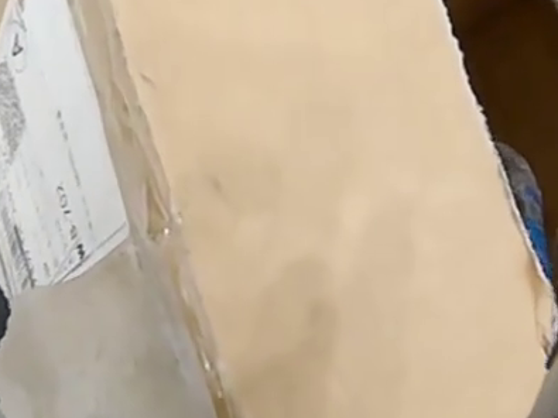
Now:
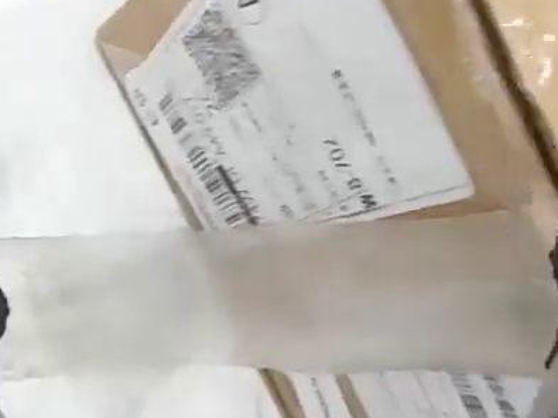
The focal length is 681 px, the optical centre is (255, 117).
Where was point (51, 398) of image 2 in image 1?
out of view
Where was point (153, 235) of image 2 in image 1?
out of view
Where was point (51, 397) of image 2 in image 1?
out of view
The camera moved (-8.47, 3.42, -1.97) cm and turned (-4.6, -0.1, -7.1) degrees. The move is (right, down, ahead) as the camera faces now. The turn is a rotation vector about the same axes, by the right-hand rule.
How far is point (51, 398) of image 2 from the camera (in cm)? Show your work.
Match in image 1: out of view, so can't triangulate
Depth ≈ 22.7 cm
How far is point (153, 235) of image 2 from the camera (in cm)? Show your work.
Match in image 1: out of view, so can't triangulate
Depth ≈ 25.6 cm
